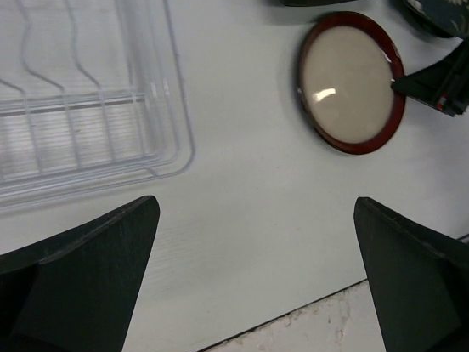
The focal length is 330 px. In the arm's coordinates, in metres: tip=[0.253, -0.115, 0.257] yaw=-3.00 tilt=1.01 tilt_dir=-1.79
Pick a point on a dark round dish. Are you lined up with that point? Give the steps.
Dark round dish: pixel (350, 19)
Going straight down, the gripper lands at: (155, 186)
Gap right in the image ≈ 0.261 m
Gap up in the image ≈ 0.237 m
Image right, in the arm's axes = (cos(yaw), sin(yaw)) = (cos(-3.00), sin(-3.00)) = (-0.990, -0.141)
Image up, in the arm's axes = (-sin(yaw), cos(yaw)) = (0.141, -0.990)
Move = gap right · image right + gap up · image up = 0.261 · (-0.990, -0.141) + 0.237 · (0.141, -0.990) = (-0.225, -0.271) m
Goal = tip + move = (0.253, -0.115) + (-0.225, -0.271) = (0.028, -0.386) m
Distance to move = √((-0.225)² + (-0.271)²) = 0.352 m
Lined up (within 0.02 m)? 0.352 ≥ 0.02, so no
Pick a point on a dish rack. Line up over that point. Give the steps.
Dish rack: pixel (95, 116)
Going straight down, the gripper lands at: (155, 186)
Gap right in the image ≈ -0.060 m
Gap up in the image ≈ 0.072 m
Image right, in the arm's axes = (cos(yaw), sin(yaw)) = (cos(-3.00), sin(-3.00)) = (-0.990, -0.141)
Image up, in the arm's axes = (-sin(yaw), cos(yaw)) = (0.141, -0.990)
Move = gap right · image right + gap up · image up = -0.060 · (-0.990, -0.141) + 0.072 · (0.141, -0.990) = (0.070, -0.063) m
Goal = tip + move = (0.253, -0.115) + (0.070, -0.063) = (0.323, -0.178) m
Distance to move = √(0.070² + (-0.063)²) = 0.094 m
Lined up to begin with (within 0.02 m)? 0.094 ≥ 0.02, so no
